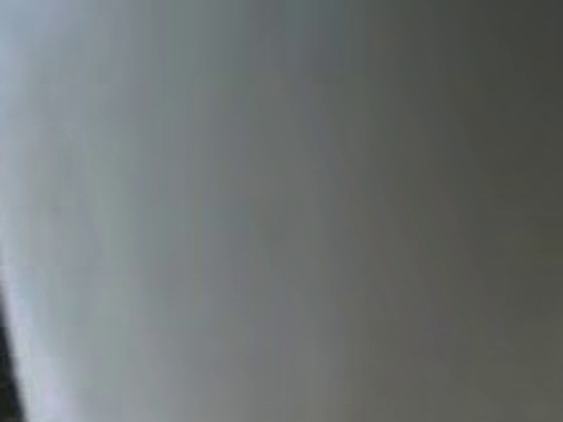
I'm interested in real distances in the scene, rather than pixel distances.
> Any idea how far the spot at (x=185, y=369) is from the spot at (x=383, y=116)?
23mm or so.
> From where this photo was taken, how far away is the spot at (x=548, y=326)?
Roughly 51mm.
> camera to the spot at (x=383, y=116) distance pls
About 49mm.
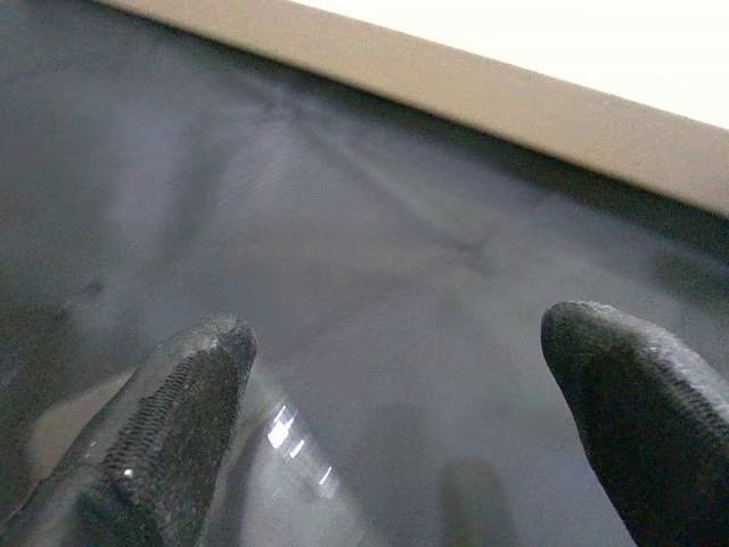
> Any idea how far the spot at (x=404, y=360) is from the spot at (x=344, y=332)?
25mm or so.
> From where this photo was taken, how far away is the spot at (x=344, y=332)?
Roughly 173mm.
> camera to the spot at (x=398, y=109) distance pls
About 274mm.
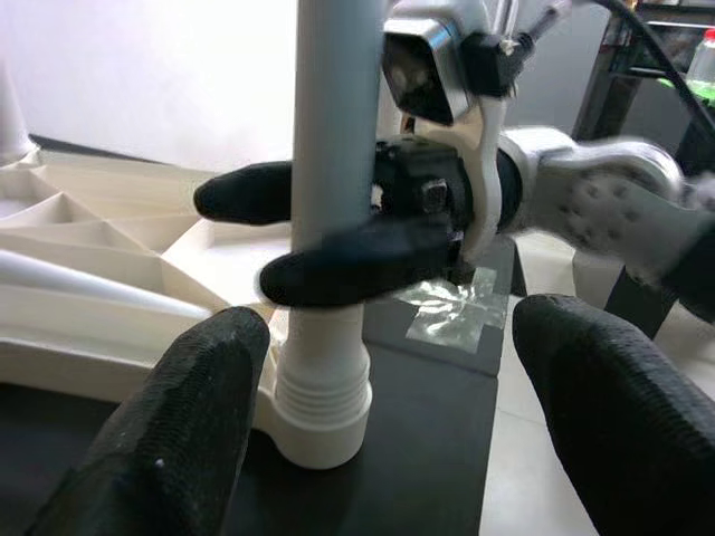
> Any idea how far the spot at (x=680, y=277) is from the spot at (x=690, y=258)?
11mm or so.
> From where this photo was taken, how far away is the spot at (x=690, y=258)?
Roughly 224mm.
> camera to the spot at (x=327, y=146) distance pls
About 190mm.
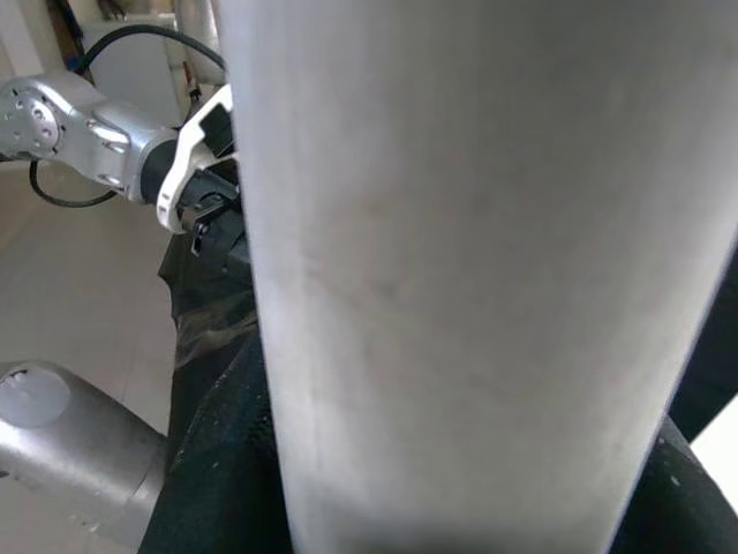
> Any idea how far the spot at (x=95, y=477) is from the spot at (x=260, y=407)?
373mm or so.
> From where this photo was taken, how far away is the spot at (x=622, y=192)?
Roughly 44mm.
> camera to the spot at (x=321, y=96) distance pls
About 44mm.
